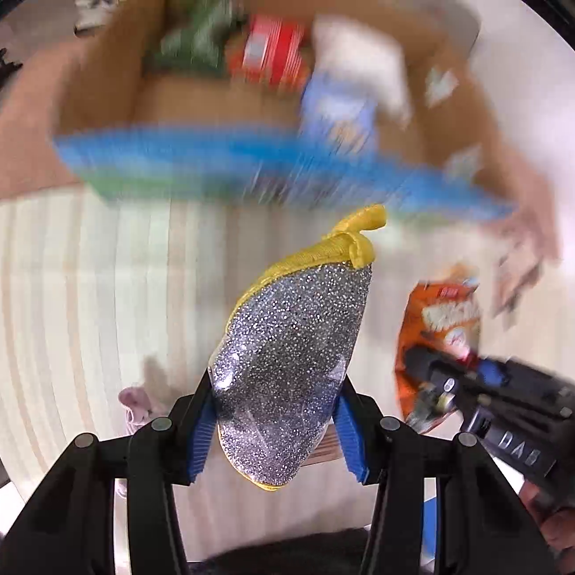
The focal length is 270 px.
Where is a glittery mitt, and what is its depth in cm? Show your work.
Pixel: (289, 354)
Edge pixels: (230, 314), (351, 357)
Size in pixels = √((351 - 230)² + (357 - 314)²) = 128 px
True size ≈ 4.4 cm
Distance from the camera = focal length · true size / size in pixels = 270 · 4.4 / 128 = 9.3 cm
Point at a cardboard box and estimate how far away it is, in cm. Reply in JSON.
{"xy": [104, 102], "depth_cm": 12.2}
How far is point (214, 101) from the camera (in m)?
0.187
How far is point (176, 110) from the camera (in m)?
0.179
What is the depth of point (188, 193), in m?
0.189
